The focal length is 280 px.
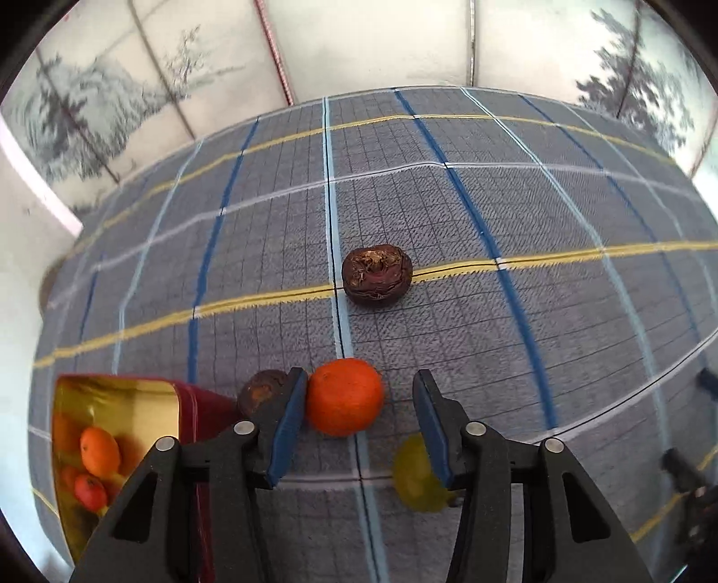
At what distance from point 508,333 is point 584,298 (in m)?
0.070

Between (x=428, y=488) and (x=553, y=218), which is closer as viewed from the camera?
(x=428, y=488)

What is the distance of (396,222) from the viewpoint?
187mm

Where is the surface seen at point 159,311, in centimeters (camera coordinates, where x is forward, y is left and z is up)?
(18.2, 16.3, -0.6)

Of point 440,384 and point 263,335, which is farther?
point 263,335

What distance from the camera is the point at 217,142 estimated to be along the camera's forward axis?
1.033 feet

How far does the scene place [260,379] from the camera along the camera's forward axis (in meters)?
0.130

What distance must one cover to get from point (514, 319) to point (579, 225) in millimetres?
119

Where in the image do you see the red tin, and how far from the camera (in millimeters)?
(202, 413), 104 millimeters

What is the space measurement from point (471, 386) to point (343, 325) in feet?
0.256

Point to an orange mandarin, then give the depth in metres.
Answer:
[346, 397], 0.104 metres

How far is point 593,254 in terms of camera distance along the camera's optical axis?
154 mm

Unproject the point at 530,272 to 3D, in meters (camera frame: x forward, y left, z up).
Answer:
(0.155, -0.111, 0.020)

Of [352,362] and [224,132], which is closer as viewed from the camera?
[352,362]

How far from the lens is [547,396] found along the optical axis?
11.9 centimetres

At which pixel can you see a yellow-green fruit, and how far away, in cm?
(418, 476), 9.1 cm

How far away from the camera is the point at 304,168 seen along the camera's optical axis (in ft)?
0.772

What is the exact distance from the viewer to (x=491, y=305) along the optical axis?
149 mm

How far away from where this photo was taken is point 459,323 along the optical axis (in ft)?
0.482

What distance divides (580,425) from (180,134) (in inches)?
48.89

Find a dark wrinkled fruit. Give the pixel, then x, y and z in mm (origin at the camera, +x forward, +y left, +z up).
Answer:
(377, 276), at (144, -9, 14)
